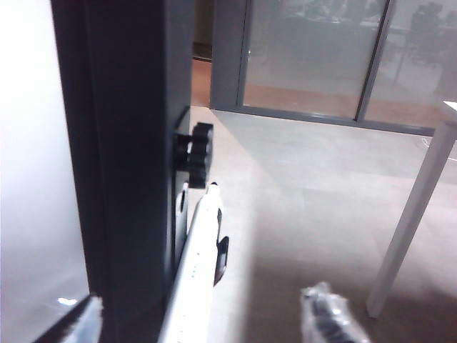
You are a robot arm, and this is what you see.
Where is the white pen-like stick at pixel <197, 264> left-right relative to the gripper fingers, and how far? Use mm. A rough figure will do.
left by 6
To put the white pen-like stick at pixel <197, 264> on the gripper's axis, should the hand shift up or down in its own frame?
down
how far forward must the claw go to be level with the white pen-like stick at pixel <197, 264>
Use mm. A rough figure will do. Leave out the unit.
31
